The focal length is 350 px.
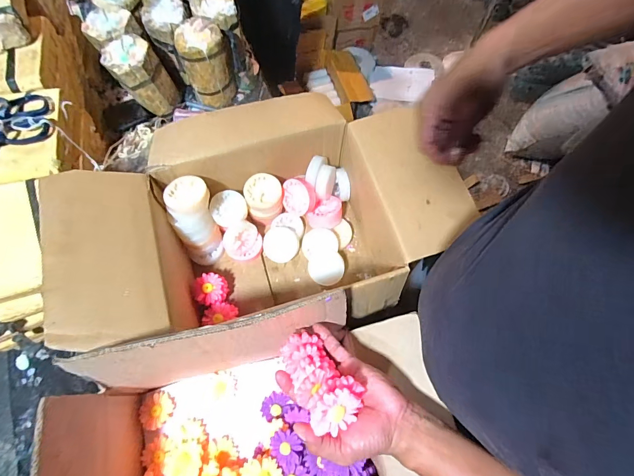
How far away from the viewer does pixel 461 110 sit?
0.376 m

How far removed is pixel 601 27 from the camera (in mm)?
343

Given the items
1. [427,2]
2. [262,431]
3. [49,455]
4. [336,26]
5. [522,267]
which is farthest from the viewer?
[427,2]

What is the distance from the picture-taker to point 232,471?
0.503 metres

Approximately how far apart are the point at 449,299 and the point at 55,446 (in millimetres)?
437

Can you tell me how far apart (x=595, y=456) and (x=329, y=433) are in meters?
0.238

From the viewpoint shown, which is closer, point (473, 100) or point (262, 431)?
point (473, 100)

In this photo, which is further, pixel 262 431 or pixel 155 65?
pixel 155 65

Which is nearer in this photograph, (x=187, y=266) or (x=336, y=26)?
(x=187, y=266)

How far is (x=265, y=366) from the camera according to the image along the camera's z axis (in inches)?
23.42

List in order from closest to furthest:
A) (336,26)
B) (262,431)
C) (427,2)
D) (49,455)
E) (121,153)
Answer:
(49,455) → (262,431) → (121,153) → (336,26) → (427,2)

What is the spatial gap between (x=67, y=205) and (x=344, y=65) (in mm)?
1428

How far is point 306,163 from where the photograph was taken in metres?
0.661

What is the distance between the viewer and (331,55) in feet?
5.098

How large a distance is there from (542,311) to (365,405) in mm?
238

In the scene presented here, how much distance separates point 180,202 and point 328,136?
0.900 feet

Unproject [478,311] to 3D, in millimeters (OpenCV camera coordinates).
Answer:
(131, 60, 281)

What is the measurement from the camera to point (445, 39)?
183.3cm

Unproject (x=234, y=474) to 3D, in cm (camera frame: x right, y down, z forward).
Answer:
(-11.8, 34.0, 49.6)

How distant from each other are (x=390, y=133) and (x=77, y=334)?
51.1cm

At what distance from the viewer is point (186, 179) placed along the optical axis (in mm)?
573

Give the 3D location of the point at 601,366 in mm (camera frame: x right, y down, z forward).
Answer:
(156, 70, 189)

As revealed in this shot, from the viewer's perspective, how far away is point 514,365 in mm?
250
